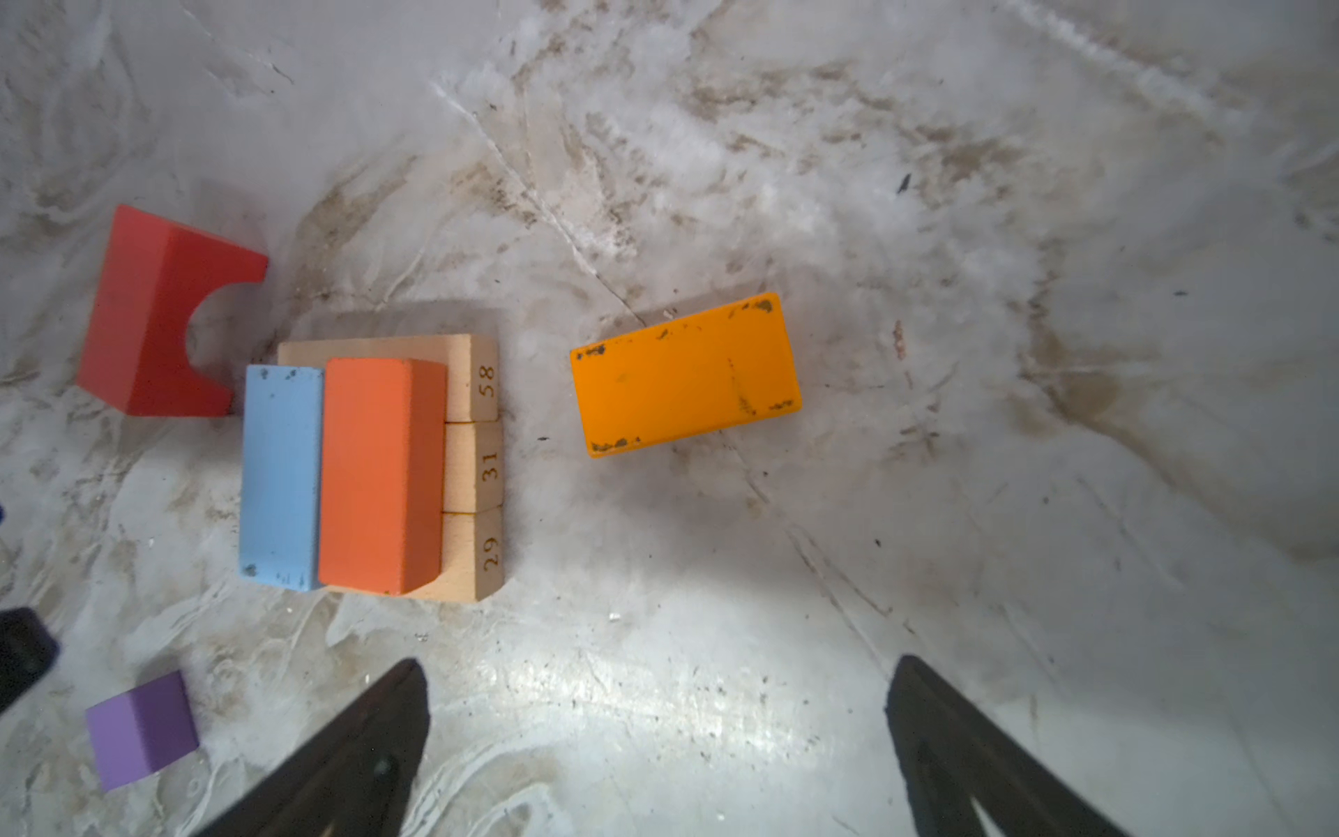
What is the longest dimension of the yellow-orange block at (690, 376)? (Unit: metres) Just the number. Answer: 0.057
Please work out how wide the dark orange block at (383, 440) is. (Unit: metres) Just the number. Answer: 0.033
Farther one, the red arched block at (164, 266) or the dark orange block at (383, 440)? Answer: red arched block
Checking: how far is the light blue block at (286, 390) from my camera right now? (Unit: metres) Just the number. Answer: 0.137
Let me know the depth of the yellow-orange block at (690, 376). (Unit: metres) Just the number. Answer: 0.121
Please compute the straight-line distance between the yellow-orange block at (690, 376) and the red arched block at (164, 266). (Unit: metres) Just the number. Answer: 0.172
